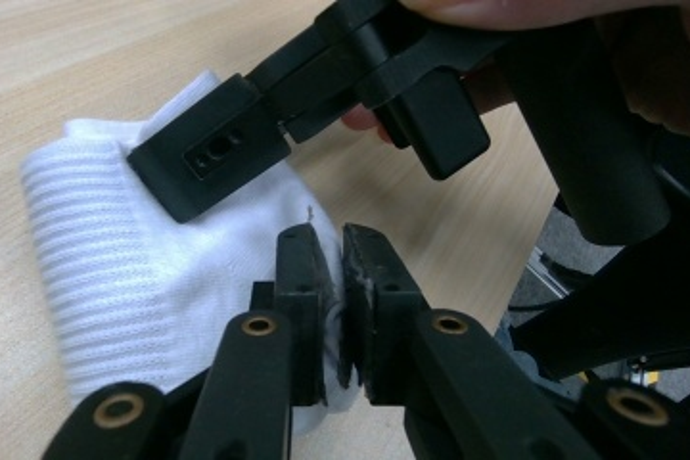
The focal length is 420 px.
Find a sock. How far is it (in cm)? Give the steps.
Position in the image: (110, 259)
Opposite edges: (49, 304), (334, 233)
Size in pixels = √((334 - 49)² + (304 - 233)²) = 294 px
Physical size ≈ 7.6 cm
Distance from the camera = focal length × physical size / size in pixels = 420 × 7.6 / 294 = 10.9 cm
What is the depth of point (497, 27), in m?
0.086
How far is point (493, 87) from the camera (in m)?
0.140
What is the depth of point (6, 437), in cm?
10.1
